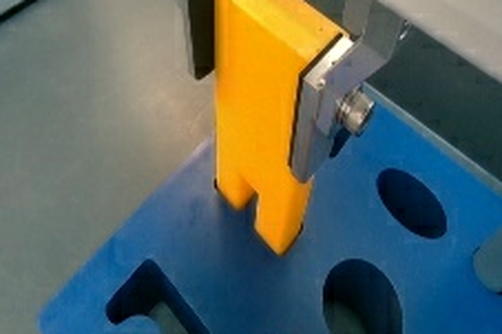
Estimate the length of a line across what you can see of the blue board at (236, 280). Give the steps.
True span ~ 22.0 cm
Edge pixels: (71, 280), (476, 280)
Apparent span = 476 - 71 = 405 px
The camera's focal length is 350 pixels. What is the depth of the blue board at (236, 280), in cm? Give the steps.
Depth = focal length * true span / apparent span = 350 * 22.0 / 405 = 19.0 cm
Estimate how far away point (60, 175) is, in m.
0.27
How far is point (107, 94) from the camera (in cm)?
31.1
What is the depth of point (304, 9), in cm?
12.6
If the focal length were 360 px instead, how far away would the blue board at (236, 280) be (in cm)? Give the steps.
Depth = focal length * true span / apparent span = 360 * 22.0 / 405 = 19.6 cm
